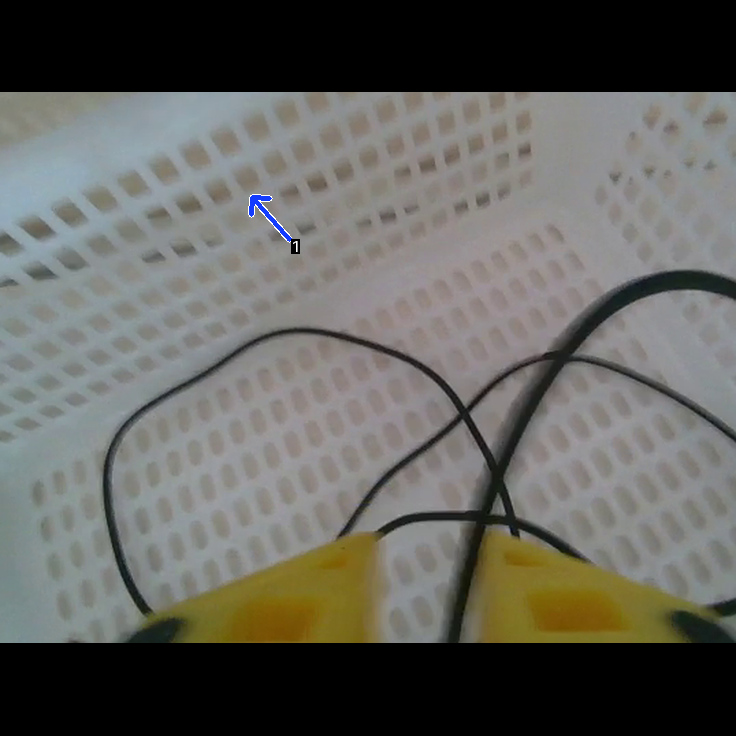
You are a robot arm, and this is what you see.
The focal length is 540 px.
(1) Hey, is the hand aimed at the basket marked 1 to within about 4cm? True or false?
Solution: False.
